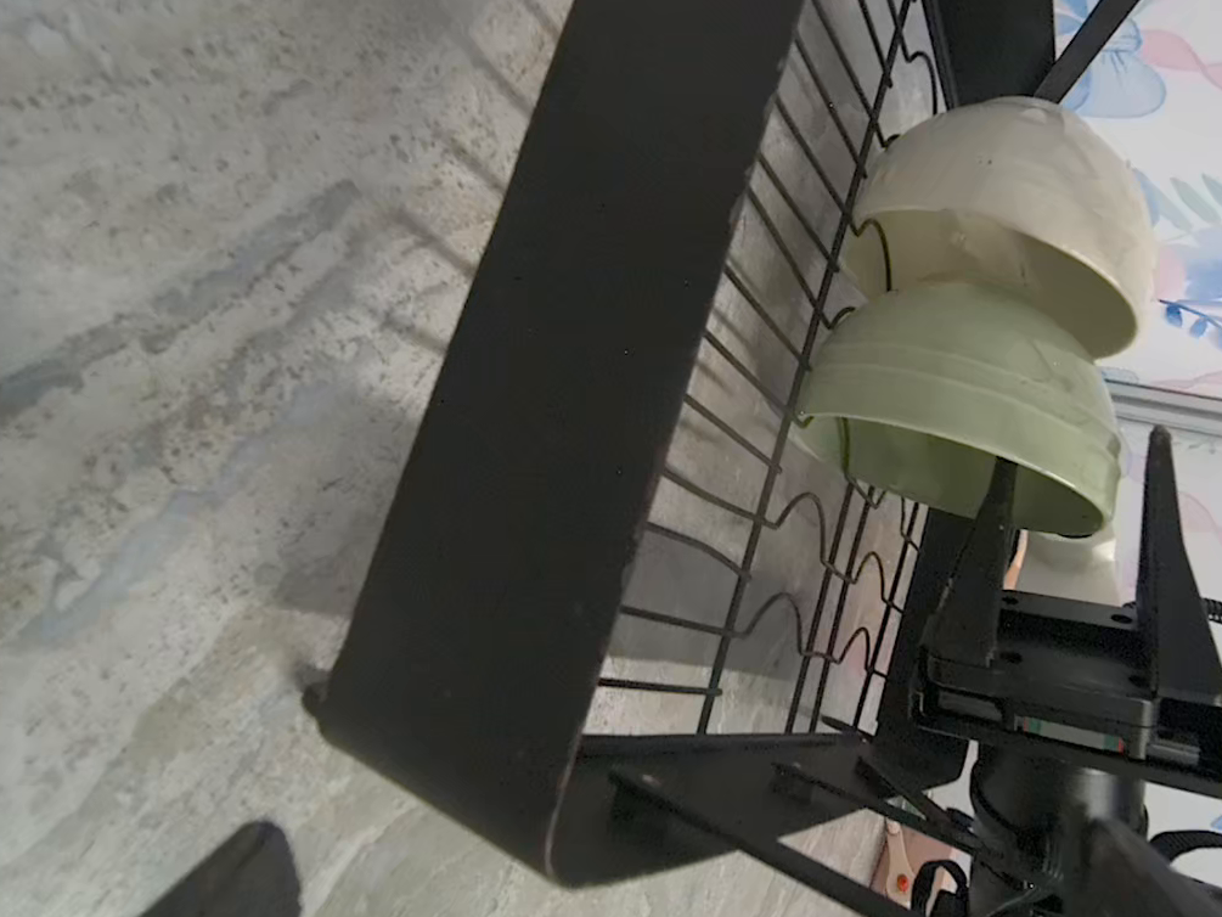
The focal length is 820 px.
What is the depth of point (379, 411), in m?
0.158
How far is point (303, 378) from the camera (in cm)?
14.3
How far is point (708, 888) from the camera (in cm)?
35.4
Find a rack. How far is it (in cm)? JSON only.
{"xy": [519, 355], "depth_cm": 13.3}
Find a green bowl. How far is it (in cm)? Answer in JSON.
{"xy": [950, 405], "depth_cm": 24.2}
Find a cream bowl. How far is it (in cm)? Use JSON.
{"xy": [1001, 215], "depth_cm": 25.8}
